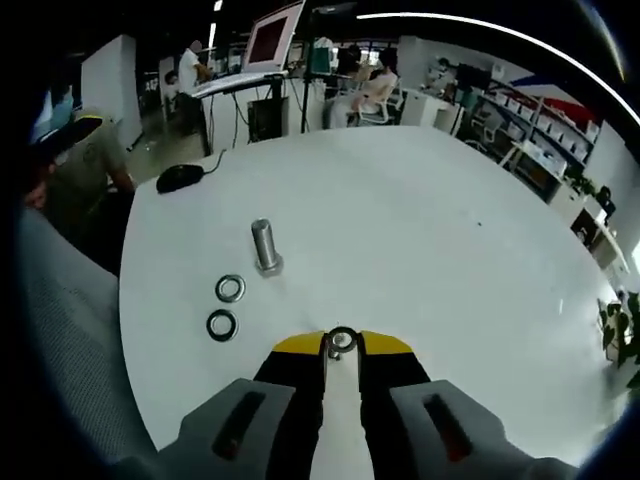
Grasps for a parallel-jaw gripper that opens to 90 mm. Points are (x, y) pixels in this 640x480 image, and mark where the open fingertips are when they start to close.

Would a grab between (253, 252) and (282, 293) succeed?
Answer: No

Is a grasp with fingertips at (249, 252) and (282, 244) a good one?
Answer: Yes

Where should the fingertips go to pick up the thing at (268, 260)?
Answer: [[237, 249], [293, 241]]

